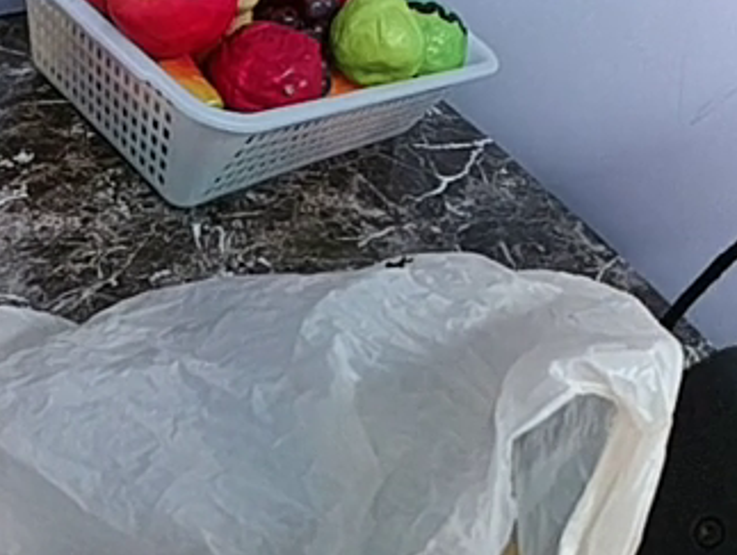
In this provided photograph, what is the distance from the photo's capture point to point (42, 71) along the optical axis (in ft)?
1.755

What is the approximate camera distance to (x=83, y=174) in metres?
0.493

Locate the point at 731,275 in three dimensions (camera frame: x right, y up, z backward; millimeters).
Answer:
(369, 10, -743)

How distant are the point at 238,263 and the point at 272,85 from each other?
0.115 meters

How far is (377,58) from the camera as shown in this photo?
0.520 m

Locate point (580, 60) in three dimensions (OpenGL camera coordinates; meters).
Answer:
(0.217, 0.229, -0.777)

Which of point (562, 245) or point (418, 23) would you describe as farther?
point (562, 245)

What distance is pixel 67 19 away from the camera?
47.2 centimetres

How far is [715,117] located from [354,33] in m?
0.397

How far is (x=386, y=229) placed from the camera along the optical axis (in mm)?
592

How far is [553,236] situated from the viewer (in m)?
0.699

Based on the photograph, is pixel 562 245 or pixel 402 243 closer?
pixel 402 243

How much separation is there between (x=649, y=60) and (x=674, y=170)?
0.114m

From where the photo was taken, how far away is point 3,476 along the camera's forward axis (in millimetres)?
166

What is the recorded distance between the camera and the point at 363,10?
51.8 centimetres

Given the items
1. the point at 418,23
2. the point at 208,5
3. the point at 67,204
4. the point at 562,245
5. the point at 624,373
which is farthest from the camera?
the point at 562,245

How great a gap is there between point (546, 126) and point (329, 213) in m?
0.352

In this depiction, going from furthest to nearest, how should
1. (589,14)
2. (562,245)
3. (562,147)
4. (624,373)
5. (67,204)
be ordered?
1. (562,147)
2. (589,14)
3. (562,245)
4. (67,204)
5. (624,373)

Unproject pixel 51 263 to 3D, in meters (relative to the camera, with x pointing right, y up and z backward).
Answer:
(-0.183, 0.011, -0.430)

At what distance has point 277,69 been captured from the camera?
46.0 cm

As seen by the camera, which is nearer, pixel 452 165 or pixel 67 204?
pixel 67 204

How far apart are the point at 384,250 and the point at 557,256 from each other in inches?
7.39

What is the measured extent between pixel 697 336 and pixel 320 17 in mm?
451
